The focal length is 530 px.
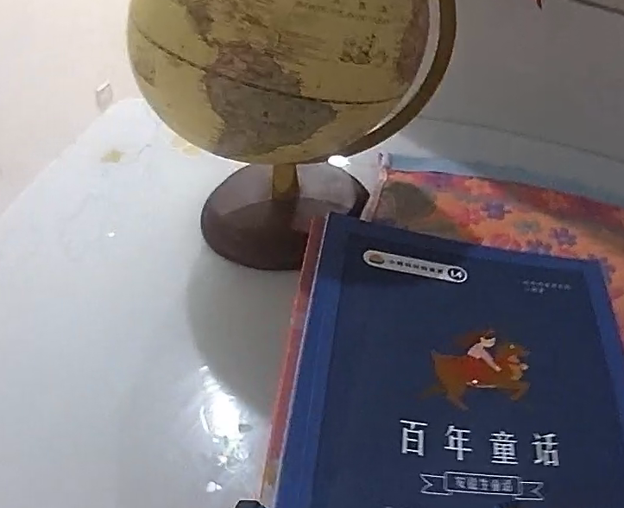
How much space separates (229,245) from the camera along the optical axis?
39.2cm

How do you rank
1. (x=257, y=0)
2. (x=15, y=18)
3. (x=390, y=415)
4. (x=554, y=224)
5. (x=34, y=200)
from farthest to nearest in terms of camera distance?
(x=15, y=18), (x=34, y=200), (x=554, y=224), (x=257, y=0), (x=390, y=415)

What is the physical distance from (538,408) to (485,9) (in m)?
0.407

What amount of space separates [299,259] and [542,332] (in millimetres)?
184

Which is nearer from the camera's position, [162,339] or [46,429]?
[46,429]

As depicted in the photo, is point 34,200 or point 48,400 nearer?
point 48,400

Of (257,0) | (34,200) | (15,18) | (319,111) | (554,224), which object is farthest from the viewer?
(15,18)

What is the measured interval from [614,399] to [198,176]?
390mm

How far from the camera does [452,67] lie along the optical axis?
1.697 feet

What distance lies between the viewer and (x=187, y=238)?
41.6 cm

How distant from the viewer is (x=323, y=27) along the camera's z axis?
250 millimetres

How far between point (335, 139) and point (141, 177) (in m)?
0.249

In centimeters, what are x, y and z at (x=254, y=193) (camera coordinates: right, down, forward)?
(-4.6, -5.0, 42.4)

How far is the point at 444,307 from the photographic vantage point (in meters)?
0.256

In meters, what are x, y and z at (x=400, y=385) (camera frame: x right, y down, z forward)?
(0.038, 0.056, 0.222)

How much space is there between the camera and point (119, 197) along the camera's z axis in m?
0.466

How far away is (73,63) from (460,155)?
135.7cm

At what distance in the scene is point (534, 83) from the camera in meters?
0.499

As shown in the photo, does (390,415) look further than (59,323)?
No

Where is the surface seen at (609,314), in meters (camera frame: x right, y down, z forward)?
(0.160, 0.026, 0.254)

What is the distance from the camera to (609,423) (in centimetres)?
20.3

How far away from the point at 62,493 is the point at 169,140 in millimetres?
377

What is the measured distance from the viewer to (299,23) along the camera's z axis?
0.247 metres
